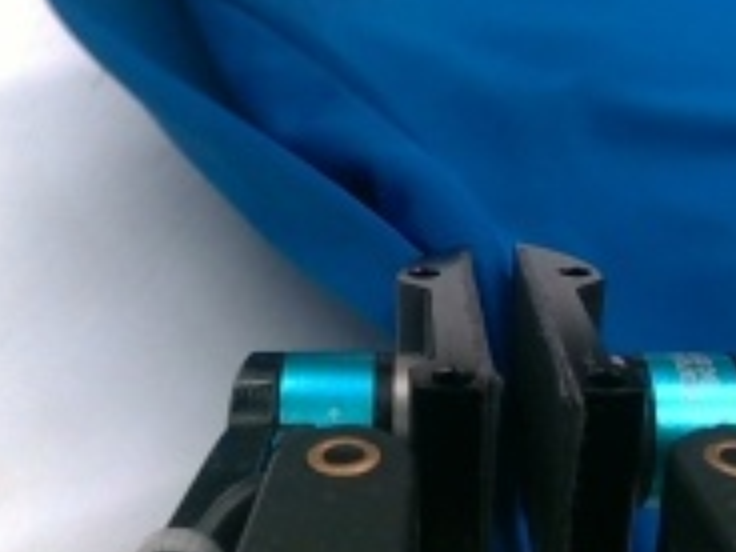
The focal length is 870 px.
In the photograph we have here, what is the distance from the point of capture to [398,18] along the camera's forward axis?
0.233 metres

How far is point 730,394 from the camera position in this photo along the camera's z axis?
84 millimetres

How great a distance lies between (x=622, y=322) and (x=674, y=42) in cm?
10.4

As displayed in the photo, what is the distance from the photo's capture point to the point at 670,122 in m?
0.217

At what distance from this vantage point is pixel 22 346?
0.168m

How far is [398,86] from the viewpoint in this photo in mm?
214

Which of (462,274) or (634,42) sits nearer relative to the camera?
(462,274)

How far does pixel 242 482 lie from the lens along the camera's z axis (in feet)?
0.262

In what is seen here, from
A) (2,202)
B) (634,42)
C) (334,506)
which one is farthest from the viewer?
(634,42)

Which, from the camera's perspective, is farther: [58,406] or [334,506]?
[58,406]

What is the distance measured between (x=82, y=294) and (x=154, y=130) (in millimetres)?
50

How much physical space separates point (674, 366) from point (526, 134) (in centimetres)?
13.1

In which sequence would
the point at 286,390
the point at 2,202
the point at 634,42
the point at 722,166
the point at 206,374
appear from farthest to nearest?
the point at 634,42 → the point at 722,166 → the point at 2,202 → the point at 206,374 → the point at 286,390

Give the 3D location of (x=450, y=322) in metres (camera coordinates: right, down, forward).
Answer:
(0.009, 0.005, 0.094)

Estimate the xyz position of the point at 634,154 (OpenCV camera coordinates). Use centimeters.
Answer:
(6.5, -3.0, 21.1)

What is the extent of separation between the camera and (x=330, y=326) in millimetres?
175

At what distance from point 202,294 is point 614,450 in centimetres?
11.3

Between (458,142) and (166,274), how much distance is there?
7.5 centimetres

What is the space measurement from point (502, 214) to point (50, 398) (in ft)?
0.333

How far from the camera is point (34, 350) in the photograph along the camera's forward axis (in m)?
0.167

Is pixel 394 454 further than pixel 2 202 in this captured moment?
No

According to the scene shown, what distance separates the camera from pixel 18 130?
0.673 ft

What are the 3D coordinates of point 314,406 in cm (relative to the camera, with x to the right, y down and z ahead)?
(-0.5, 1.3, 8.7)
